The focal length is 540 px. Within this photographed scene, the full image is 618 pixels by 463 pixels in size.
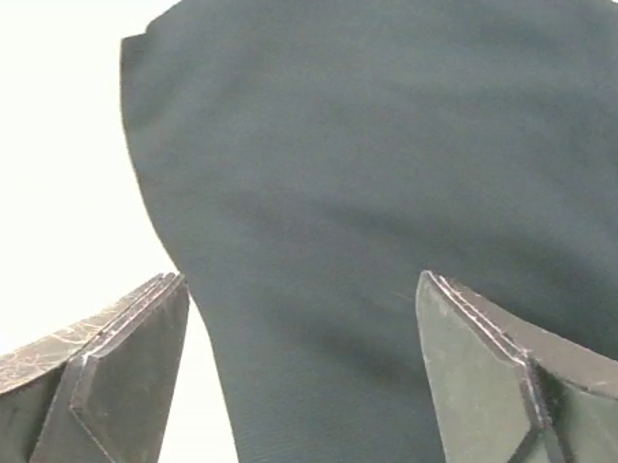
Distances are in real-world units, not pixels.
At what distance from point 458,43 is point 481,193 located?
57 millimetres

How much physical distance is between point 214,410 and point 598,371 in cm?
18.5

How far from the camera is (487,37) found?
0.196 metres

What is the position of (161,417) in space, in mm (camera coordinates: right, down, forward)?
(-34, 42, 124)

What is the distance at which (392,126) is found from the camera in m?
0.204

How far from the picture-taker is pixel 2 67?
25.4 centimetres

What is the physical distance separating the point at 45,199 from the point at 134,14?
3.74 inches

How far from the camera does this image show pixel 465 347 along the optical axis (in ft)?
0.343

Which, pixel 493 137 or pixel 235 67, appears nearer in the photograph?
pixel 493 137

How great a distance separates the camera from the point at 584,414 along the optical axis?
61 millimetres

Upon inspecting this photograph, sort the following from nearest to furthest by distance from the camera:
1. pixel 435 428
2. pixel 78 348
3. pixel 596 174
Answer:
pixel 78 348, pixel 596 174, pixel 435 428

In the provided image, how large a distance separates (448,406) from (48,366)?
8.1 cm

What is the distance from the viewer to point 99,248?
0.245 m

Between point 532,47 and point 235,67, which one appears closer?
point 532,47

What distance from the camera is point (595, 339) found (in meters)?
0.180

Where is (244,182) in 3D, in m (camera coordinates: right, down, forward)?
(-0.026, -0.020, 0.219)

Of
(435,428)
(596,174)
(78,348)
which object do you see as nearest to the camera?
(78,348)

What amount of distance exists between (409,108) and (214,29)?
0.291 ft

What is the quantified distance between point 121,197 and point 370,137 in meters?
0.116

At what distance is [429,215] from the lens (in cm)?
20.1

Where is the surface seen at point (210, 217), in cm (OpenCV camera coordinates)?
(-4.1, -0.6, 22.3)

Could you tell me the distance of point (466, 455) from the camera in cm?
10.6

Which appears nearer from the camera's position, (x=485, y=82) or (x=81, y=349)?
(x=81, y=349)
